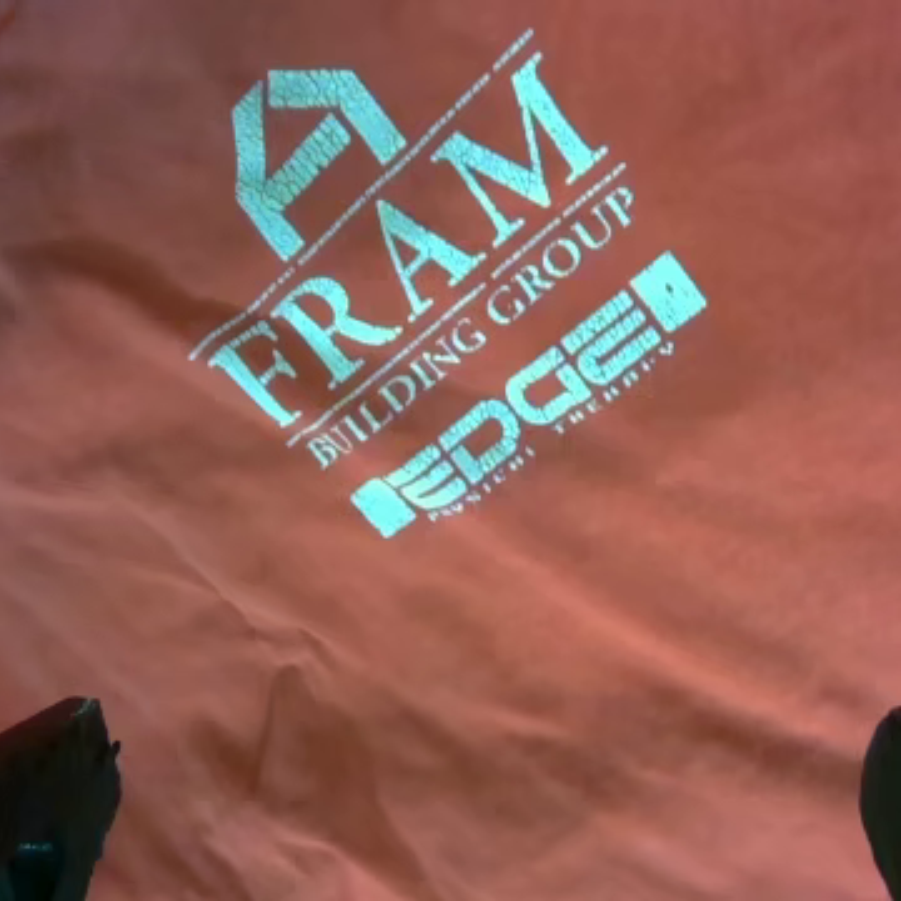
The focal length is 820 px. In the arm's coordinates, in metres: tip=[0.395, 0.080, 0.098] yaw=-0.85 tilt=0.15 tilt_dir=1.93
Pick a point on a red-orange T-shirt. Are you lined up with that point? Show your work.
Red-orange T-shirt: pixel (509, 399)
Where the gripper would land: (555, 434)
Gap right in the picture ≈ -0.011 m
Gap up in the picture ≈ 0.008 m
Picture right, in the arm's axes = (cos(yaw), sin(yaw)) = (cos(-0.85), sin(-0.85)) = (0.660, -0.751)
Picture up, in the arm's axes = (-sin(yaw), cos(yaw)) = (0.751, 0.660)
Move = gap right · picture right + gap up · picture up = -0.011 · (0.660, -0.751) + 0.008 · (0.751, 0.660) = (-0.001, 0.014) m
Target = tip + move = (0.395, 0.080) + (-0.001, 0.014) = (0.394, 0.094) m
Length of the move = √((-0.001)² + 0.014²) = 0.014 m
Lined up (within 0.02 m)? 0.014 < 0.02, so yes
